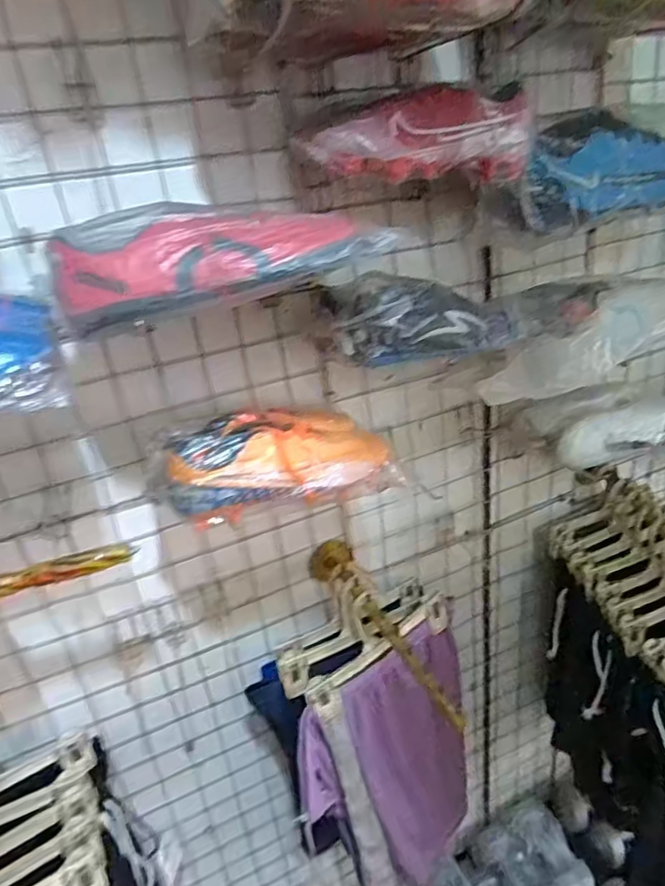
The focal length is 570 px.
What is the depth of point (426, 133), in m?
0.507
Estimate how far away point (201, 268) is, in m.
0.446
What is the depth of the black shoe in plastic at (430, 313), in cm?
62.1
